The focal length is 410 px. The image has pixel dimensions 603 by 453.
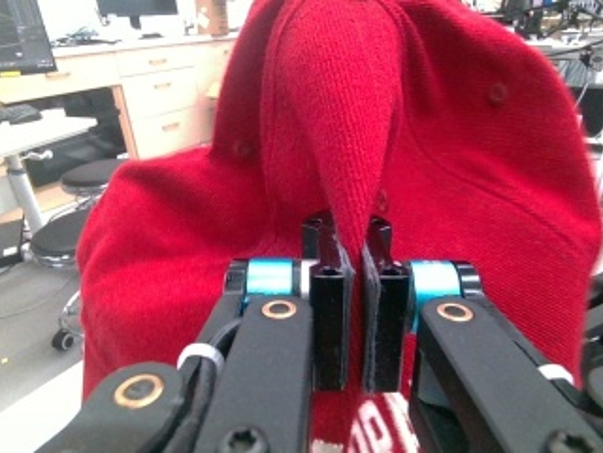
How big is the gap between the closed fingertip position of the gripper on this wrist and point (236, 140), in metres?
0.053

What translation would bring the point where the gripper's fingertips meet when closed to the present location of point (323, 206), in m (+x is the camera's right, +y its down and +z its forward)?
(-0.004, -0.012, 0.007)

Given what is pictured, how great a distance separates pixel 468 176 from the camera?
137 mm

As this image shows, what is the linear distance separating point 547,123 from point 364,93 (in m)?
0.067

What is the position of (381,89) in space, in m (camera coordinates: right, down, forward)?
(0.020, -0.034, 0.100)

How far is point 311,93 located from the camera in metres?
0.098

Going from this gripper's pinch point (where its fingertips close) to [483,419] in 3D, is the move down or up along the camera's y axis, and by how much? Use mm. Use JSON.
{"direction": "down", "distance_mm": 18}

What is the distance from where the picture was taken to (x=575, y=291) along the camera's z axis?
0.394ft

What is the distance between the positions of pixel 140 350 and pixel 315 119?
7.7cm

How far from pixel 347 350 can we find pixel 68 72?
2.640 m

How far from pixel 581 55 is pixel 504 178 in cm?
184.1

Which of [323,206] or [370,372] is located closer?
[370,372]

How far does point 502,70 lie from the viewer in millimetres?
128

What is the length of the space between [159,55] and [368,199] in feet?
9.702

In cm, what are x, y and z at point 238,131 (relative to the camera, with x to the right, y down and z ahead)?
(-2.1, -3.1, 13.4)

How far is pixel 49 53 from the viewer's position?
1531 mm

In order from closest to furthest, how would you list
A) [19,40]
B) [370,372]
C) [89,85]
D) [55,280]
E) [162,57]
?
[370,372], [19,40], [55,280], [89,85], [162,57]

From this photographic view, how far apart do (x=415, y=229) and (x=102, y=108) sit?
2.769 m

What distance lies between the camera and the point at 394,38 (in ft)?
0.382

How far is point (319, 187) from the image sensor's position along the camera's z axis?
11.7 cm

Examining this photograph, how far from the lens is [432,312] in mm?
72

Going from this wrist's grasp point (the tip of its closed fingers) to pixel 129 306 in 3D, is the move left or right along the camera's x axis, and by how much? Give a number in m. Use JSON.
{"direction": "left", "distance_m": 0.059}

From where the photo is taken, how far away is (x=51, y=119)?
1.473 meters

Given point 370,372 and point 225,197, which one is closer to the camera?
point 370,372

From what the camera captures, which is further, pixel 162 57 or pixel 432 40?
pixel 162 57

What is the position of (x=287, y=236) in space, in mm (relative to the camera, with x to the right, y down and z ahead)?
(-4, 3, 131)

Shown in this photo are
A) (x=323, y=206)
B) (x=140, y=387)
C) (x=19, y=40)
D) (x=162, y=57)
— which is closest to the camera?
(x=140, y=387)
